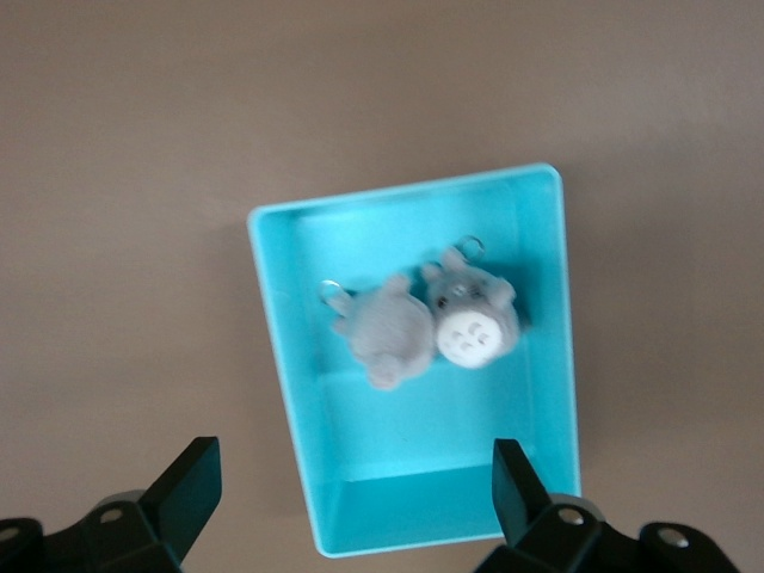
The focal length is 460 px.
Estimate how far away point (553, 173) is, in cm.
34.9
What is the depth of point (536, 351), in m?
0.460
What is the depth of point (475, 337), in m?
0.408
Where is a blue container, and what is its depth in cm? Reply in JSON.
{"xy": [454, 430], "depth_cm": 50.4}
